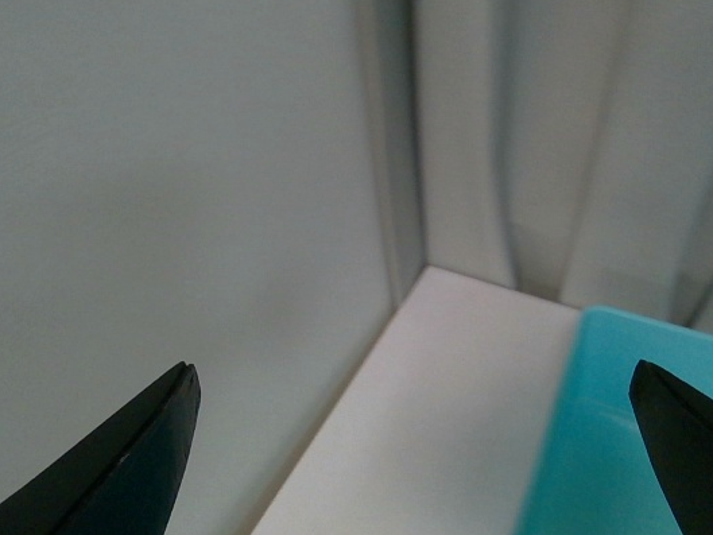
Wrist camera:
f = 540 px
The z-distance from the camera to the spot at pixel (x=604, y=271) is 43.1 centimetres.
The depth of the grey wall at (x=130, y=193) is 22.4 centimetres.
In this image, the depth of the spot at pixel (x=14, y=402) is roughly 20.7 centimetres.
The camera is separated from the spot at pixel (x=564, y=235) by 44.8 centimetres.
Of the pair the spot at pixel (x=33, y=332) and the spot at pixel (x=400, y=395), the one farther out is the spot at pixel (x=400, y=395).
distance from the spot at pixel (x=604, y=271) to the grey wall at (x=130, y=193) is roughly 36.2 centimetres
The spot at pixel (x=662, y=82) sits 30.3 centimetres from the camera.
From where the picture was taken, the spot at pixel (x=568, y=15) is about 32.5 centimetres away.
